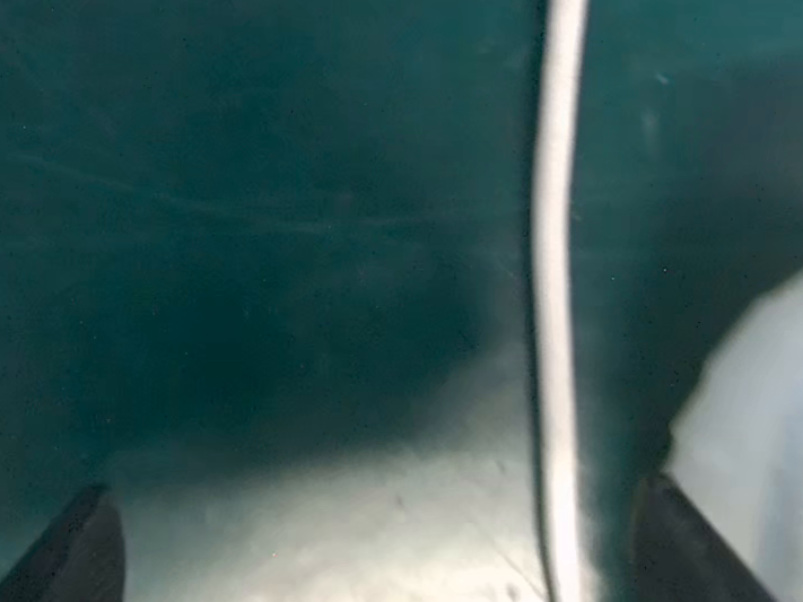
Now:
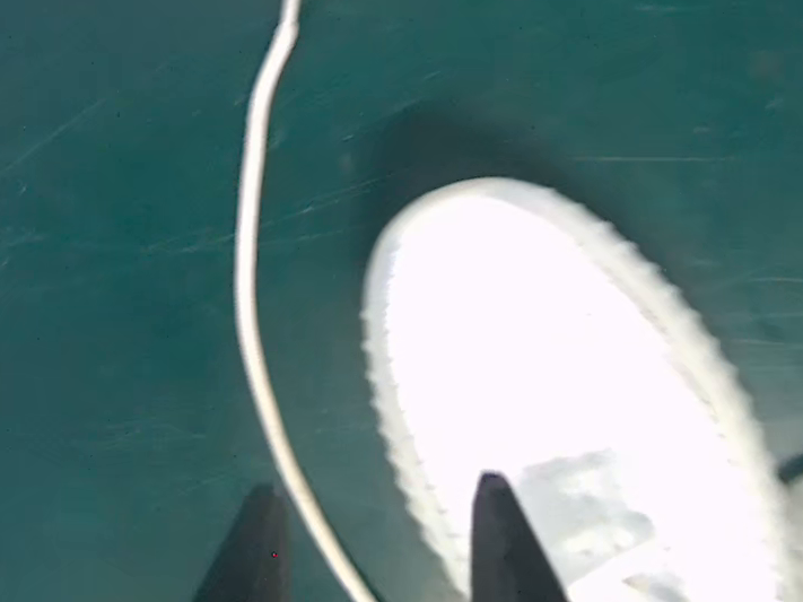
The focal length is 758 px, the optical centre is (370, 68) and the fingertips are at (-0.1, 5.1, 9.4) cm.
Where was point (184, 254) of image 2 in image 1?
[294, 237]
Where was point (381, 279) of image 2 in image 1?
out of view
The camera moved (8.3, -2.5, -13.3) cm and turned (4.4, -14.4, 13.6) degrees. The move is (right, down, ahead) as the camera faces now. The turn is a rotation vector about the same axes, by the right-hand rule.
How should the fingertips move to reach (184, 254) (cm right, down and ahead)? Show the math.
Same point in image 1: (294, 237)
Lens distortion: small
Corrected for the turn = (294, 237) rotated by (-4.4, 14.4, -13.6) degrees = (535, 292)
Shift in x = 535 - 184 = 351 px
Pixels from centre = 535 - 370 = 165 px
Depth = (focal length * move right - pixels from centre * move ahead) / shift = (758 * 8.3 - 165 * (-13.3)) / 351 = (6291.4 - (-2194.5)) / 351 = 8485.9 / 351 = 24.2 cm
Right of the camera: about -5.9 cm
Down from the camera: about 5.5 cm
Offset = (right, down, depth) - fingertips = (-5.9, 5.5, 24.2) - (-0.1, 5.1, 9.4) = (-5.8, 0.4, 14.8) cm
Is that point where the fingertips would close? no
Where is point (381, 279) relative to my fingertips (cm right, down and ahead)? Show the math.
Same point in image 1: out of view, so can't triangulate
Depth: about 21.0 cm
Right of the camera: about 0.3 cm
Down from the camera: about 5.4 cm
Offset = (right, down, depth) - fingertips = (0.3, 5.4, 21.0) - (-0.1, 5.1, 9.4) = (0.4, 0.3, 11.6) cm
Is that point where the fingertips would close? no
